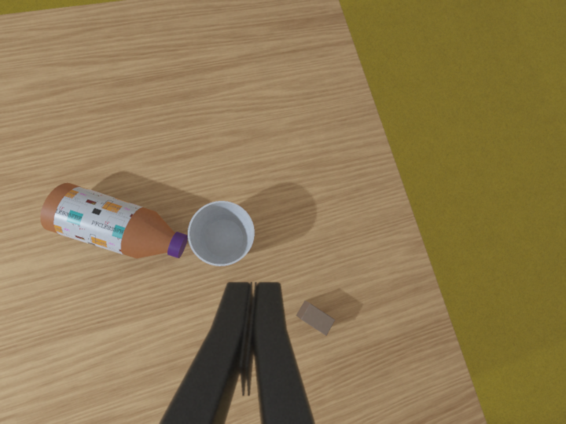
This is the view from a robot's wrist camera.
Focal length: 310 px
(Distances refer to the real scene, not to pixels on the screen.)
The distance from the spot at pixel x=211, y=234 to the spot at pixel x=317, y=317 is 17 cm.
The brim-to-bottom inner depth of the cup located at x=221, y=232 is 6 cm.
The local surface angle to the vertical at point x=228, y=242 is 90°.
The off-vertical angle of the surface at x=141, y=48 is 90°.
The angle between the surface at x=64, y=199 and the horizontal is 16°.
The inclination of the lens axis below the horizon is 77°.
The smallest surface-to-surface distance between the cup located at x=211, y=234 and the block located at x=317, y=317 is 10 cm.
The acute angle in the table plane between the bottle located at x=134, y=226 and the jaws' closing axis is 17°.
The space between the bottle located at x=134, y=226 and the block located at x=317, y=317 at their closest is 17 cm.
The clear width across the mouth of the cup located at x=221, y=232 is 7 cm.
